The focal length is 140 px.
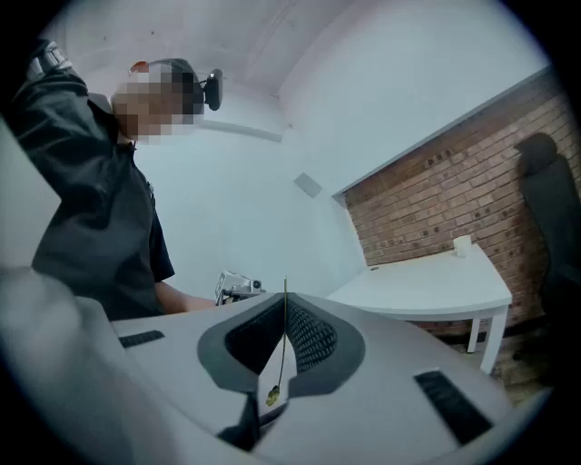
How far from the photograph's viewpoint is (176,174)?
2.102ft

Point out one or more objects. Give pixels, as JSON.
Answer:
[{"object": "table", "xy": [428, 291]}, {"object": "cup", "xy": [461, 245]}]

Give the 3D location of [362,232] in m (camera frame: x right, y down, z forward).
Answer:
(0.430, 0.012, 0.763)

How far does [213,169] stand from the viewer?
2.441ft

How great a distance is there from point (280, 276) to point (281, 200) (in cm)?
46.1

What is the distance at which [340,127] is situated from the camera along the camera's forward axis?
60.6 cm

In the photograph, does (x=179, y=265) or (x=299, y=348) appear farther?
(x=179, y=265)

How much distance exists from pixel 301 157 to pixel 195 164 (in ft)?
2.239

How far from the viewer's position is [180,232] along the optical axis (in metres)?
0.576

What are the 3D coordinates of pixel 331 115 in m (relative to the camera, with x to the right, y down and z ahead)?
(0.233, -0.645, 0.625)

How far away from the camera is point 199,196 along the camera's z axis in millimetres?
669

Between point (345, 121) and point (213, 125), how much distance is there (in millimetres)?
971

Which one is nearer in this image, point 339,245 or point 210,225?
point 210,225

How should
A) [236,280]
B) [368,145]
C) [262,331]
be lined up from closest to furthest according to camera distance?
[262,331]
[236,280]
[368,145]

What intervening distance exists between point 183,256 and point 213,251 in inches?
5.91

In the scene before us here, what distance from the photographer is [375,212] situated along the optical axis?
69.1 cm

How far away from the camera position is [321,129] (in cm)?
69.4

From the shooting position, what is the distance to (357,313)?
0.071 meters
